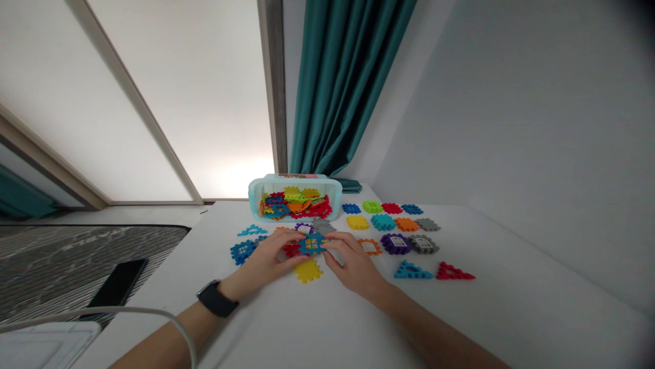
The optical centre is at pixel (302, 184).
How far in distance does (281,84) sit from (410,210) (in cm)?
92.4

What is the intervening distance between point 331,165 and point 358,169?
13.34 inches

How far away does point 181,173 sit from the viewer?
127.4cm

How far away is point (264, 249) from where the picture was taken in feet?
0.923

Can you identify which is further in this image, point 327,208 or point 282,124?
point 282,124

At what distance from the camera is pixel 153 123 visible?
94.3 centimetres

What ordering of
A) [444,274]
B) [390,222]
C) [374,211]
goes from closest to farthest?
1. [444,274]
2. [390,222]
3. [374,211]

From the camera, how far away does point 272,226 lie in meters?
0.451

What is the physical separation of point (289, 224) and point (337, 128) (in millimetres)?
697

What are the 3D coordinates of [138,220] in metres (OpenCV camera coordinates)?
(-1.293, 0.377, 1.258)

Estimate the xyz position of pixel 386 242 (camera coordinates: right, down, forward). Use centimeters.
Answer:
(20.8, 19.1, 39.4)

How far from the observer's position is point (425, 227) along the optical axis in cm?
46.4

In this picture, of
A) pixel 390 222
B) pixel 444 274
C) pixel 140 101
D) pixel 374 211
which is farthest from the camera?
pixel 140 101

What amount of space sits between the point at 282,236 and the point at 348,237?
120 millimetres

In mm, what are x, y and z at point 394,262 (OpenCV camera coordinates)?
(207, 237, 361)

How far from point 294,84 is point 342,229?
908 mm

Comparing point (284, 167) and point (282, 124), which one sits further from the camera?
point (284, 167)

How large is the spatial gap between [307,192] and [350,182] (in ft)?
2.527

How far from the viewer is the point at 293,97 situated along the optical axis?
2.750 ft

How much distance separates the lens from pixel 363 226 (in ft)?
1.445

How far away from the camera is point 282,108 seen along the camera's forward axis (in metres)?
0.851

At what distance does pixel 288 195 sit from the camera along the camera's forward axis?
1.693 feet

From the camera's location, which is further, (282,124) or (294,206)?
(282,124)
